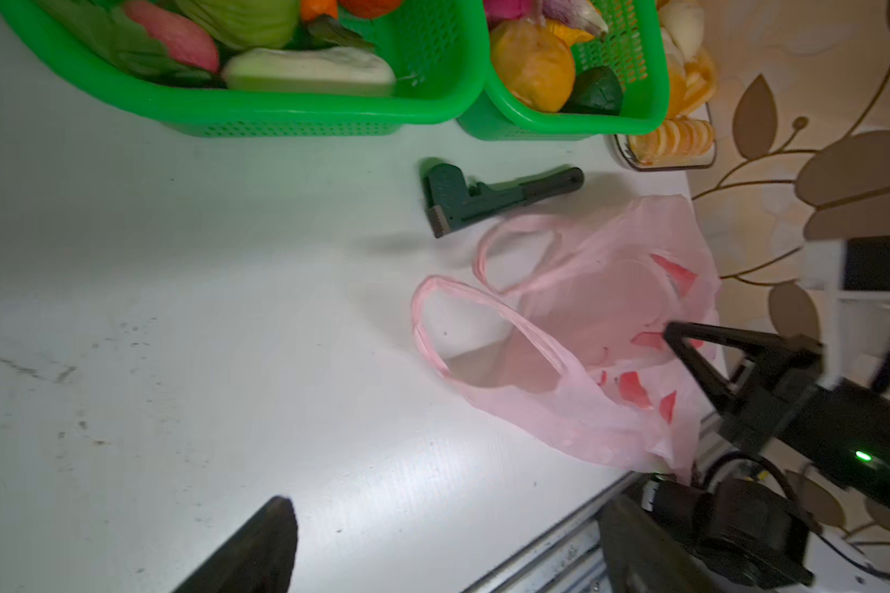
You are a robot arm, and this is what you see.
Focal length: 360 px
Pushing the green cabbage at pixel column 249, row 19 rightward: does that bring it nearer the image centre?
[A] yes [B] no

[A]

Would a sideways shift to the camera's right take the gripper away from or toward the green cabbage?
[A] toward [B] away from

[B]

